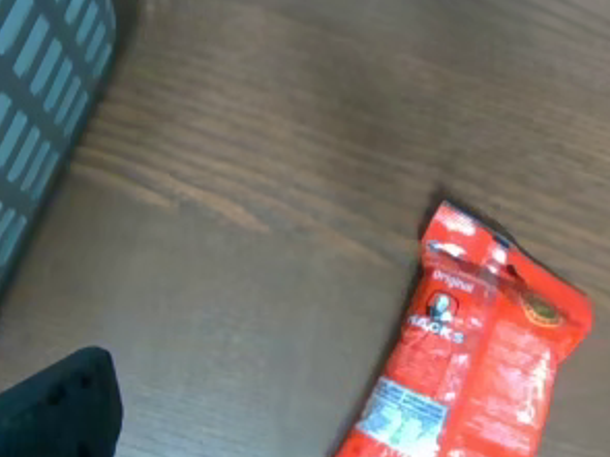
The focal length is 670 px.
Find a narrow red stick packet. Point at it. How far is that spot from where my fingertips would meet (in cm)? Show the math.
Where the fingertips would meet: pixel (399, 387), depth: about 9.5 cm
Narrow red stick packet: pixel (439, 447), depth: about 36.0 cm
Forward = object depth - fingertip depth = 36.0 - 9.5 = 26.5 cm
Right of the fingertips: about 1.9 cm
Down from the fingertips: about 12.7 cm
Total distance = sqrt(forward^2 + right^2 + down^2) = sqrt(26.5^2 + 1.9^2 + 12.7^2) = 29.4 cm
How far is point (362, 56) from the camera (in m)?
0.456
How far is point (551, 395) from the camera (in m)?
0.409
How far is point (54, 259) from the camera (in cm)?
38.8
